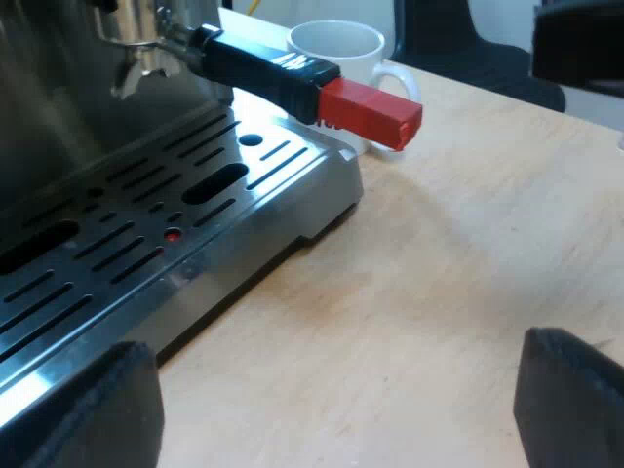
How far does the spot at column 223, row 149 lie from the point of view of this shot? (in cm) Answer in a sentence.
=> I'd say 42.6 centimeters.
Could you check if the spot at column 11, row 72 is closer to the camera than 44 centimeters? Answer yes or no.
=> Yes
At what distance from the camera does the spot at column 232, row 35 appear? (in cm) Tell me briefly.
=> Close to 30.9 centimeters.
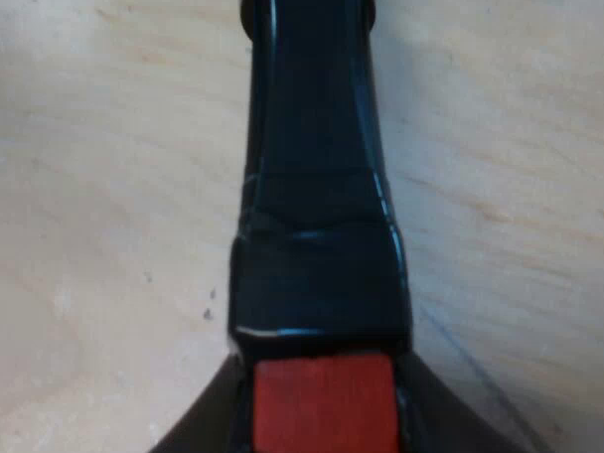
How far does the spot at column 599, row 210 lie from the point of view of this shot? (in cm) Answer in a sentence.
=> I'd say 14.8 centimeters.
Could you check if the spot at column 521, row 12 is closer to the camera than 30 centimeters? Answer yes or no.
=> Yes
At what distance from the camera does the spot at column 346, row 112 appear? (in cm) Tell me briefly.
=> Close to 9.8 centimeters.
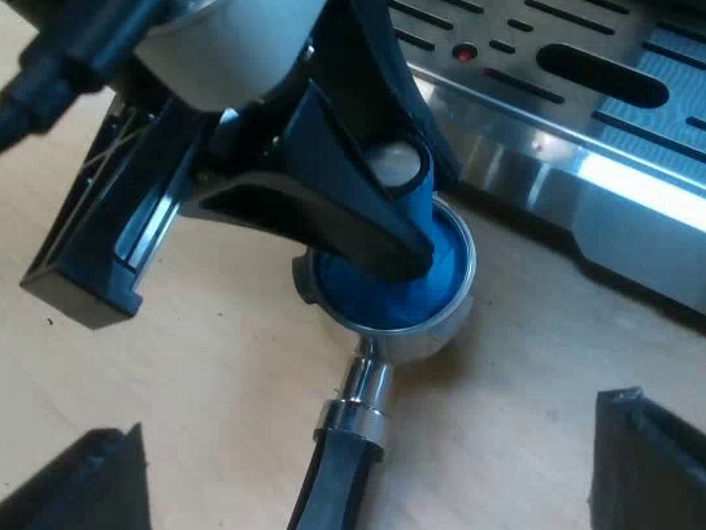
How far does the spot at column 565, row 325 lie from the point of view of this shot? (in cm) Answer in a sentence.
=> I'd say 33.4 centimeters.
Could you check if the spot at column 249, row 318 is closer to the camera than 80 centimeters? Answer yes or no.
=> Yes
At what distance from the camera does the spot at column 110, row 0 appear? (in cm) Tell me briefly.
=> Close to 12.4 centimeters.
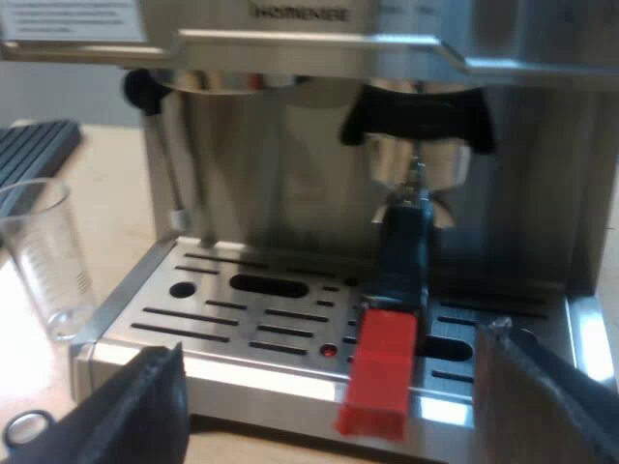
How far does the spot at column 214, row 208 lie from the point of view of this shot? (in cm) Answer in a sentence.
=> I'd say 43.3 centimeters.
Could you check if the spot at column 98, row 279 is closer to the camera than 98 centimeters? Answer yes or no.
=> Yes
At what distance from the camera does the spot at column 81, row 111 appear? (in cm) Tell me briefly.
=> Close to 81.9 centimeters.
